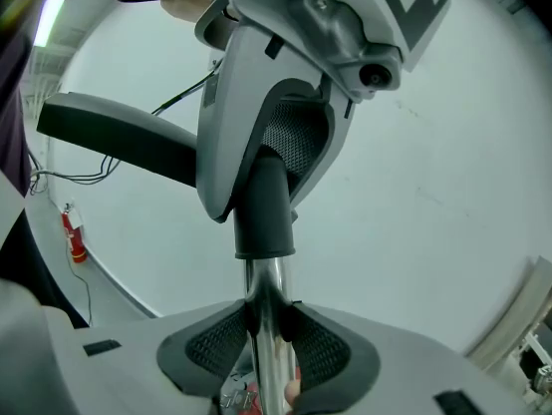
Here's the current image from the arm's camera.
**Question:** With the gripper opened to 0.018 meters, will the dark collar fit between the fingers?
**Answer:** No.

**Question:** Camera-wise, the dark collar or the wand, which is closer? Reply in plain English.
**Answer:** Closer: the wand

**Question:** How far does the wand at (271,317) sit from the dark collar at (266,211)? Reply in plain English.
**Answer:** About 0.067 meters.

